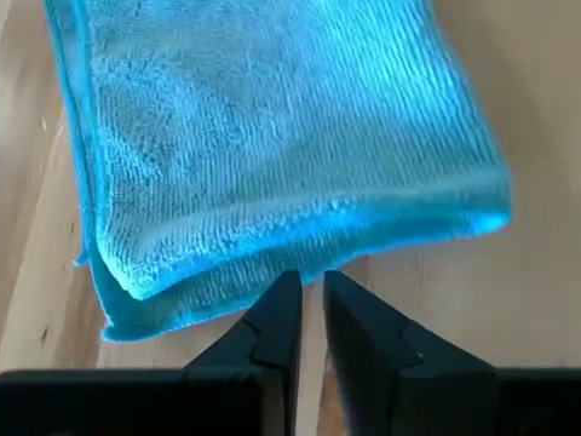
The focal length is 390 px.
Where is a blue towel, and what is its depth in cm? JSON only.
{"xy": [285, 145], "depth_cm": 14.2}
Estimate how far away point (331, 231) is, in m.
0.13
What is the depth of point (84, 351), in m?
0.15
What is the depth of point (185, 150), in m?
0.15
